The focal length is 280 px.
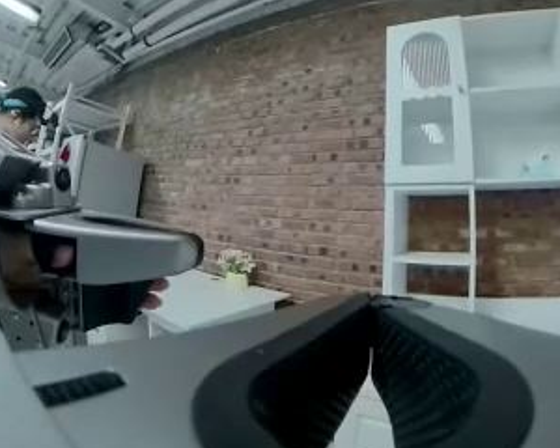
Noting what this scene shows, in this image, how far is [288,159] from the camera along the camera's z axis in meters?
1.53

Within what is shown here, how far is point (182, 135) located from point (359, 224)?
5.139 feet

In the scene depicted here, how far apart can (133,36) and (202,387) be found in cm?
294.8

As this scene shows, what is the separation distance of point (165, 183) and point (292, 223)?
1230 mm

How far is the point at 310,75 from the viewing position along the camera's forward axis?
4.785 ft

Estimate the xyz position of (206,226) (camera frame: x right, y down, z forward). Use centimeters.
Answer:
(-47.6, 2.4, 190.8)

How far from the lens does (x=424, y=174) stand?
2.643ft

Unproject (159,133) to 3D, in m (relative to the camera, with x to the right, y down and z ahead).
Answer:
(-1.046, -0.714, 2.349)

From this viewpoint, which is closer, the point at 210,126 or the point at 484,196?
the point at 484,196

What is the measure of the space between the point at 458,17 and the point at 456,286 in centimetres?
107.6

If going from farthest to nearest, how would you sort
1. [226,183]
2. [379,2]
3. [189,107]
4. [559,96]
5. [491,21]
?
[189,107], [226,183], [379,2], [491,21], [559,96]

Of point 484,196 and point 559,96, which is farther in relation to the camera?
point 484,196

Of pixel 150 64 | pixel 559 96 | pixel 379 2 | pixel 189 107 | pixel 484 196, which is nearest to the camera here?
pixel 559 96

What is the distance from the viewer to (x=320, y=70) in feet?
4.67

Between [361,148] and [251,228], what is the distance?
776mm

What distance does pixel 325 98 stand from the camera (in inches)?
54.95

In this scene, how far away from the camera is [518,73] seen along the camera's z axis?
0.75 meters

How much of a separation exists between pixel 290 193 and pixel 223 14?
1.43 metres

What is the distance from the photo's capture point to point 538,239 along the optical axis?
81.2 centimetres

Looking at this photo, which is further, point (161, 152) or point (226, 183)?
point (161, 152)

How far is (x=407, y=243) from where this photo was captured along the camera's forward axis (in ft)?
3.66

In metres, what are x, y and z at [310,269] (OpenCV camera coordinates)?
(0.147, 0.229, 1.435)

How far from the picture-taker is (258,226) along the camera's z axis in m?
1.64
